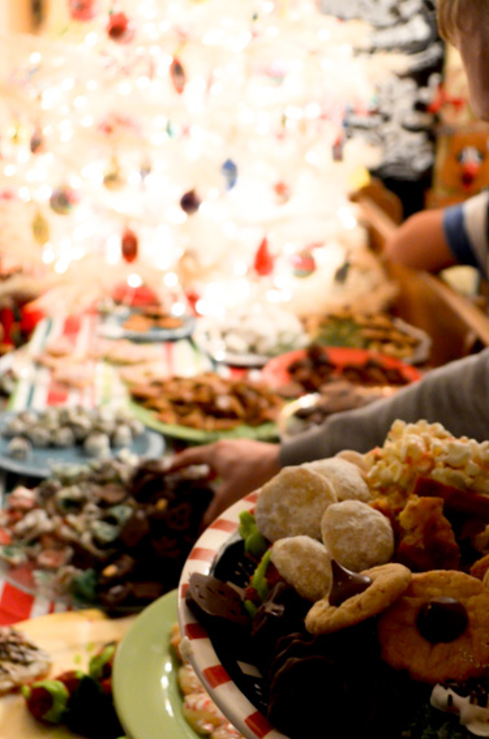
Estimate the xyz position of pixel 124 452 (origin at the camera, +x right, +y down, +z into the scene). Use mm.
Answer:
(-245, 171, 2073)

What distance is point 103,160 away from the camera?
3031 mm

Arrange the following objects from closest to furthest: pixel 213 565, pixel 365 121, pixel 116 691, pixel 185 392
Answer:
pixel 213 565 → pixel 116 691 → pixel 185 392 → pixel 365 121

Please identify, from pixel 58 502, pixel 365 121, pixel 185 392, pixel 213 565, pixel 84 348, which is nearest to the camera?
pixel 213 565

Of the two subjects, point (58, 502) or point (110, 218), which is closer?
point (58, 502)

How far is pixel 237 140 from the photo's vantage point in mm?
3077

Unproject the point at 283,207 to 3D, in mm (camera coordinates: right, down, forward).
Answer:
(133, -545, 3344)

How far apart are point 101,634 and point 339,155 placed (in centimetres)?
227

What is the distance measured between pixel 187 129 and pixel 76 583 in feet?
5.90

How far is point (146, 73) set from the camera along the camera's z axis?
9.88ft

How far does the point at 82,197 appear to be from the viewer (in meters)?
3.12

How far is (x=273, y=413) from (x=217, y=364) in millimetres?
512

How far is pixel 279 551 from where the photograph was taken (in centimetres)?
85

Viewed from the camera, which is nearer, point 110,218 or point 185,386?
point 185,386

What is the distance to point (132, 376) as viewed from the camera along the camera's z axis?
8.46 ft

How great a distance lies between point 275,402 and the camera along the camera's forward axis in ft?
7.91

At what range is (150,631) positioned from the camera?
127cm

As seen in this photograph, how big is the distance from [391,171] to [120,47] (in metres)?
2.13

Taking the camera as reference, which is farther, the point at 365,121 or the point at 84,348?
the point at 365,121

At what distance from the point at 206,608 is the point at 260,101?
2.53 meters

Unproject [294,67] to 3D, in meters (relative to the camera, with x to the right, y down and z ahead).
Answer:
(0.16, -0.94, 3.09)

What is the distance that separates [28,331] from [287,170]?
1.00 metres

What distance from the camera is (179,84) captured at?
282 centimetres
